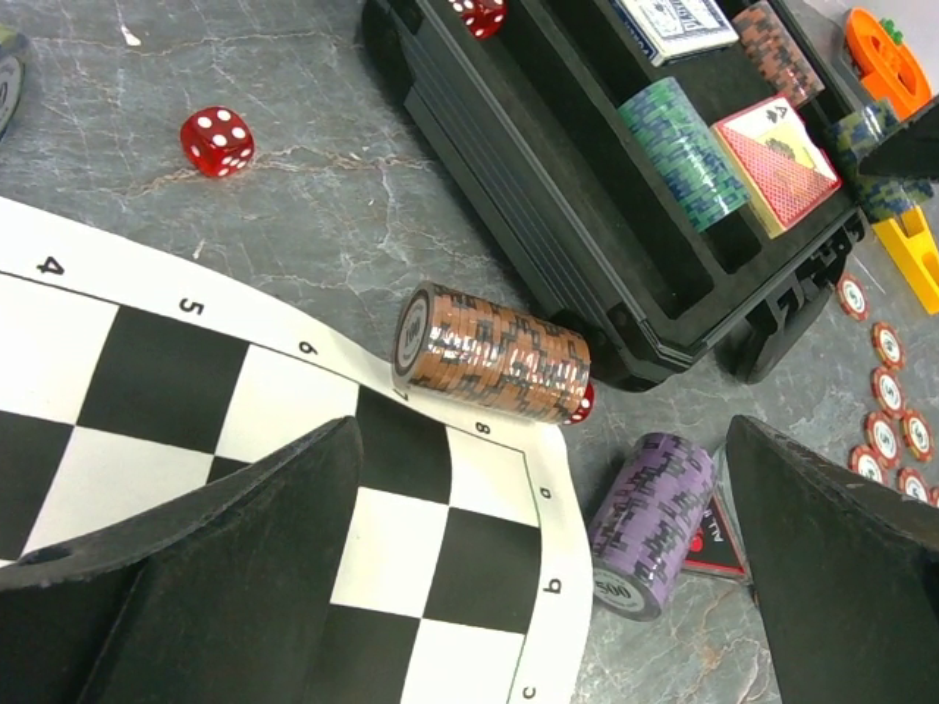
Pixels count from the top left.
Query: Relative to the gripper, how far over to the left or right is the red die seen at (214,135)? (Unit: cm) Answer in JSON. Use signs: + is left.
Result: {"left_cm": 11.2}
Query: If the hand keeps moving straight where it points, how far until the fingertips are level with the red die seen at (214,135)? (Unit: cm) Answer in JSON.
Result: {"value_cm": 11.4}
